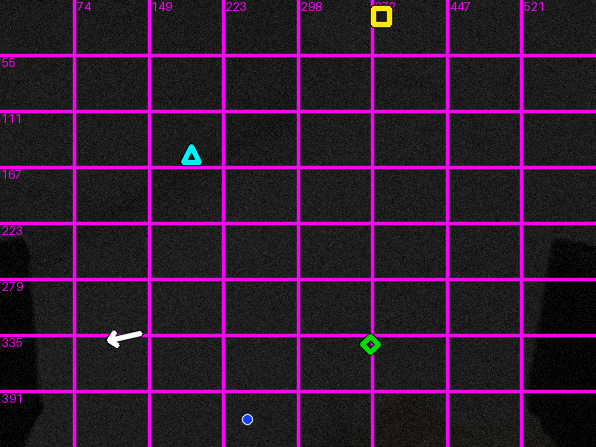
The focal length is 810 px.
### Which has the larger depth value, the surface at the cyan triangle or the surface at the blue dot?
The surface at the cyan triangle.

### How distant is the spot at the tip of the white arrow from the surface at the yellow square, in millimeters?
~251 millimeters.

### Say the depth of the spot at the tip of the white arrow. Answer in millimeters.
~235 millimeters.

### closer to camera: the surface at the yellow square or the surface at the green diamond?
The surface at the green diamond.

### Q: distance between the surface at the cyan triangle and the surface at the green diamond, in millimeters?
~109 millimeters.

